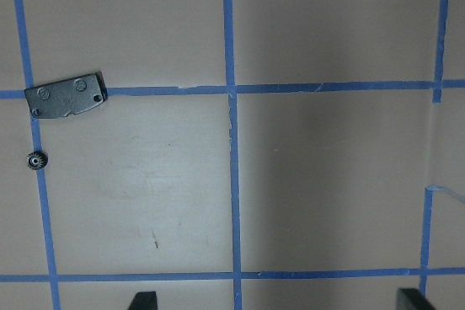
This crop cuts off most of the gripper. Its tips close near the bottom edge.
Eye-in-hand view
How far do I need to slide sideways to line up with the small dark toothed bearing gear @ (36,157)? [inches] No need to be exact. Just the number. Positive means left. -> 10
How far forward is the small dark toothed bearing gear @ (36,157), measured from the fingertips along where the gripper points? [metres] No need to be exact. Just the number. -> 0.31
